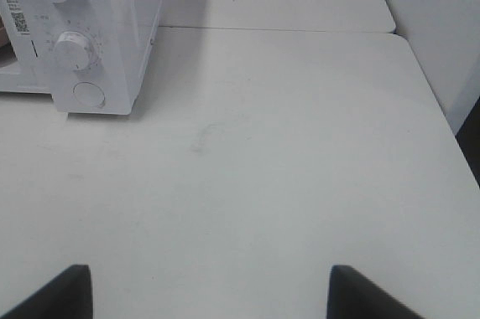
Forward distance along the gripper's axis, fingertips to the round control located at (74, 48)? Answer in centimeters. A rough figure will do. 36
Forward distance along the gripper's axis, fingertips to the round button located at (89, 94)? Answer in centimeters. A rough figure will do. 41
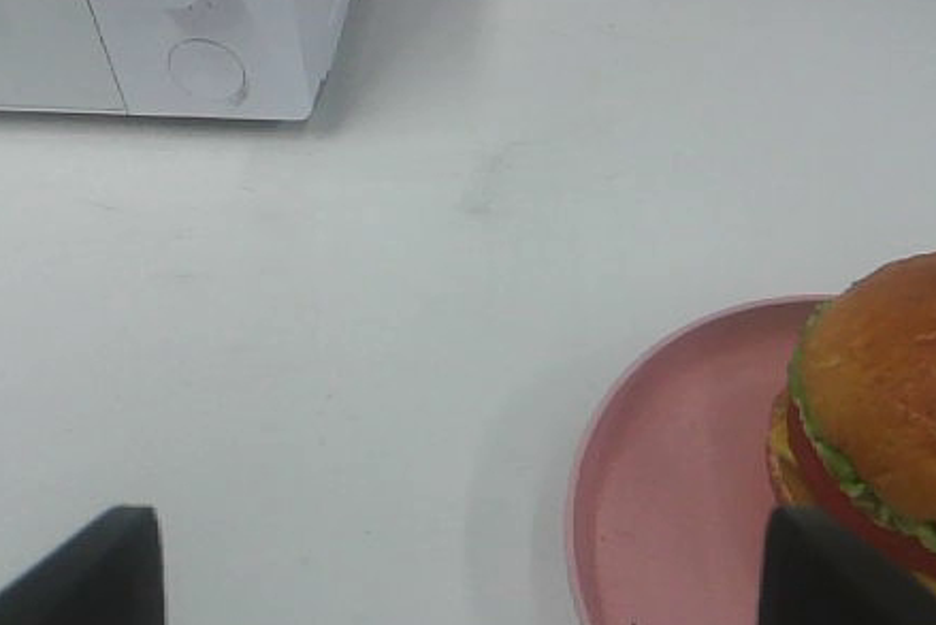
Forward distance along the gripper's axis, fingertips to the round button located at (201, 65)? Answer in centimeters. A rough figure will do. 41
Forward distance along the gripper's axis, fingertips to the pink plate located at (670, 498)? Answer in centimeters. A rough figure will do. 24
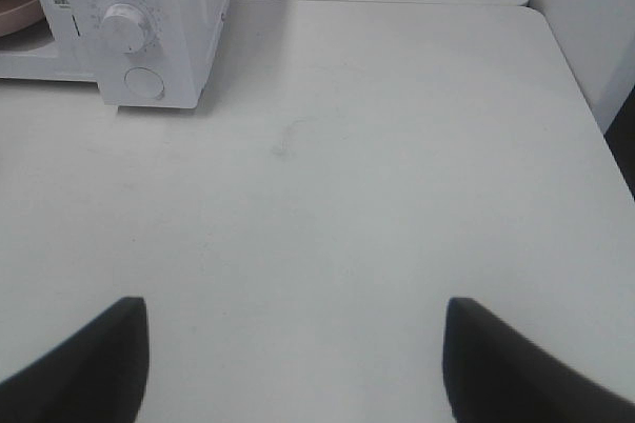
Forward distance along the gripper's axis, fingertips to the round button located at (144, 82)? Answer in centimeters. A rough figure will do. 41
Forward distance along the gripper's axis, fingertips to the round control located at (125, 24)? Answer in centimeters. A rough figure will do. 36
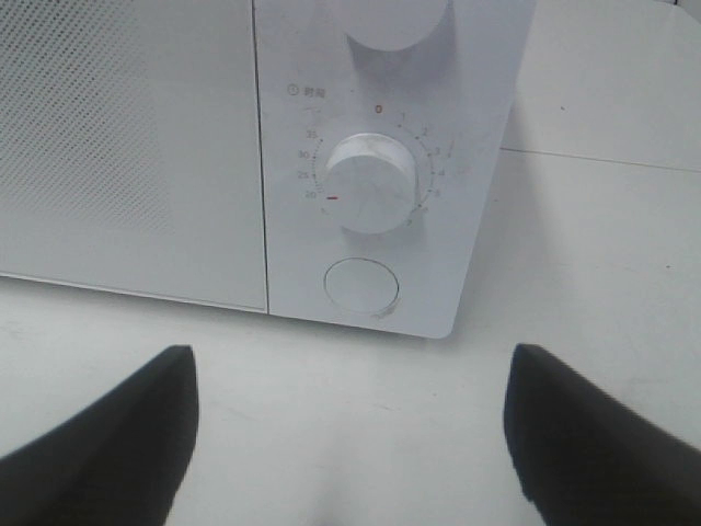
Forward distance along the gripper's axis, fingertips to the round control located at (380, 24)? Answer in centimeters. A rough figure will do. 8
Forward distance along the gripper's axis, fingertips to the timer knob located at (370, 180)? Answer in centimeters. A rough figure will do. 10
